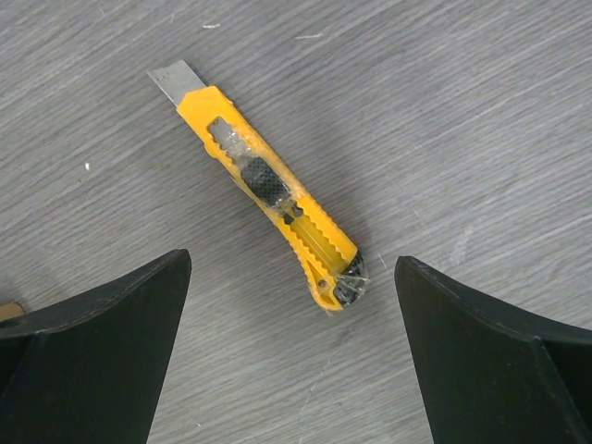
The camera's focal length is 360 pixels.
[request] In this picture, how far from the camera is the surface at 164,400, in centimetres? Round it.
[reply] 21 cm
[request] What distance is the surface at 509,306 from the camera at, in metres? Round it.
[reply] 0.09 m
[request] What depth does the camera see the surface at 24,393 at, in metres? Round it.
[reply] 0.06 m
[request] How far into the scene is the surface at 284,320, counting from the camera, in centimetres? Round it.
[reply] 19 cm
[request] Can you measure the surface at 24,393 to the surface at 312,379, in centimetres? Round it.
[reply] 16 cm
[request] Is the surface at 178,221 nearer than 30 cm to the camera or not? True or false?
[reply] true
